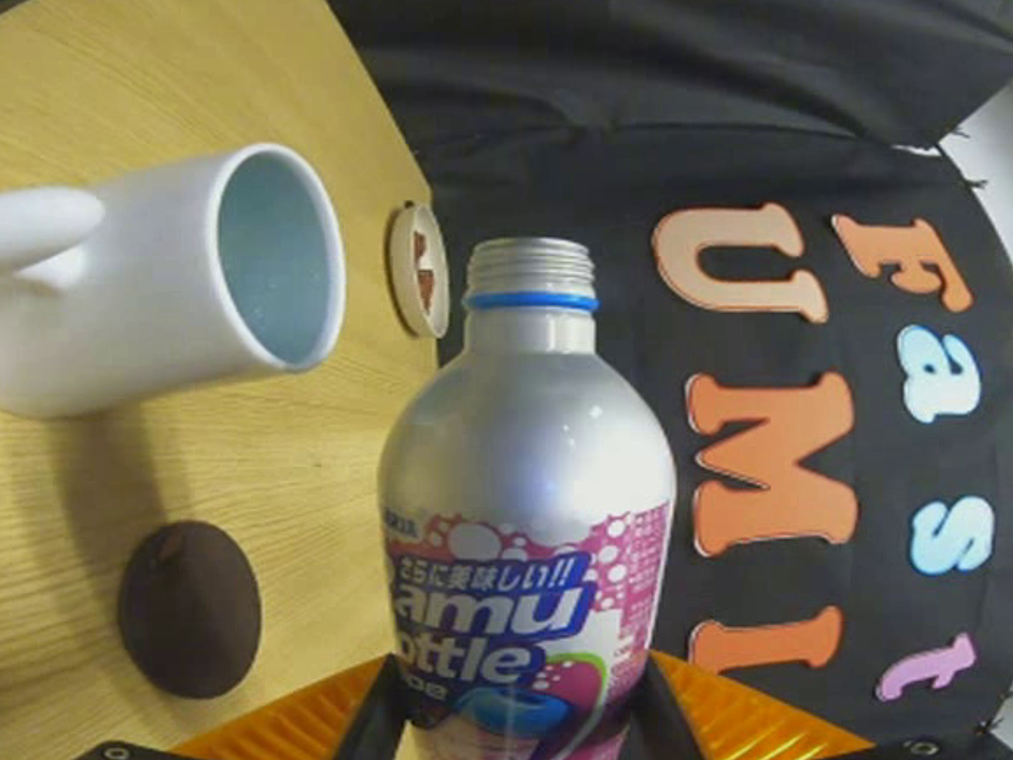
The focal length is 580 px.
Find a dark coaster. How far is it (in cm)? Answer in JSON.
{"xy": [190, 608], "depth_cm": 22.1}
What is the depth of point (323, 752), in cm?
9.4
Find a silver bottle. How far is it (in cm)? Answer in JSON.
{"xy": [527, 509], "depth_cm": 10.1}
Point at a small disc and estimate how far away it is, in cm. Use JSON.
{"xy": [420, 269], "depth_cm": 62.2}
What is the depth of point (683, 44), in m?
0.581
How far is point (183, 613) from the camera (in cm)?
21.4
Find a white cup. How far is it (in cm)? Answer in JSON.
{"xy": [141, 281], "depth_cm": 10.2}
